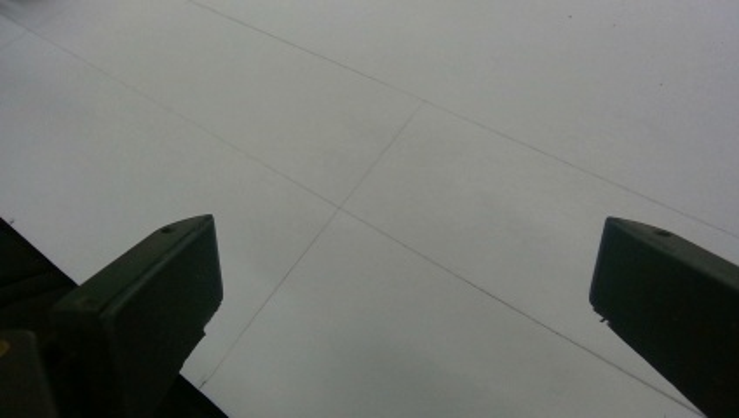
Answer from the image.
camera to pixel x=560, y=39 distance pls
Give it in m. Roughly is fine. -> I'd say 0.26 m.
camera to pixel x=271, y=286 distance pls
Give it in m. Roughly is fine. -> I'd say 0.19 m.
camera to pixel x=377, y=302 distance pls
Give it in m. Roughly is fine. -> I'd say 0.18 m.
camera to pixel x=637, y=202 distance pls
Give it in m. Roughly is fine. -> I'd say 0.20 m.
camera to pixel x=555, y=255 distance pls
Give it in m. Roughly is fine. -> I'd say 0.19 m.
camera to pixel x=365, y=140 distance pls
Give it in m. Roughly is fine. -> I'd say 0.23 m.
